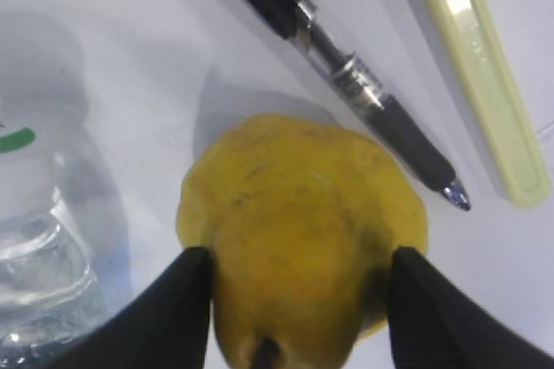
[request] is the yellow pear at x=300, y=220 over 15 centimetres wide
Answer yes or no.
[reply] No.
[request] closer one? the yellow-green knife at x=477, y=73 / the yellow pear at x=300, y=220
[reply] The yellow pear.
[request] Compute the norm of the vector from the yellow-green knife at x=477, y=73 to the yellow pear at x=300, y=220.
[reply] About 81 millimetres.
